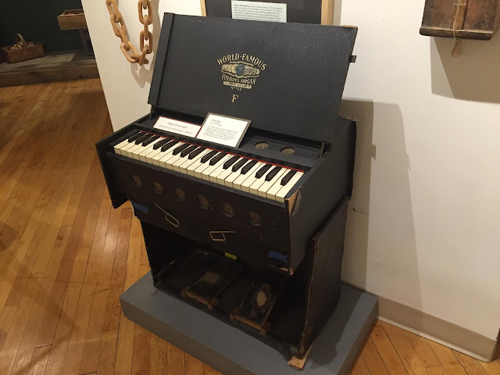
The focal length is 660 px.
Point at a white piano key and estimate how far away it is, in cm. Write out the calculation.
Pixel: (212, 168)
Edges: (201, 177), (228, 155)
Span in pixels = √((228 − 201)² + (177 − 155)²) = 35 px
Real span ≈ 11.3 cm
Depth = focal length × real span / span in pixels = 660 × 11.3 / 35 = 213.1 cm
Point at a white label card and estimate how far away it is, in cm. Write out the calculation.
Pixel: (223, 130)
Edges: (201, 130), (246, 130)
Span in pixels = 246 − 201 = 45 px
Real span ≈ 15.6 cm
Depth = focal length × real span / span in pixels = 660 × 15.6 / 45 = 228.8 cm
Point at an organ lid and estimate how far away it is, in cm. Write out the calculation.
Pixel: (255, 73)
Edges: (156, 62), (344, 82)
Span in pixels = √((344 − 156)² + (82 − 62)²) = 189 px
Real span ≈ 63.7 cm
Depth = focal length × real span / span in pixels = 660 × 63.7 / 189 = 222.4 cm
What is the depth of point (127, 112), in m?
3.040
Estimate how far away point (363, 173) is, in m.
2.455
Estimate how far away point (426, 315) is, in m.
2.641
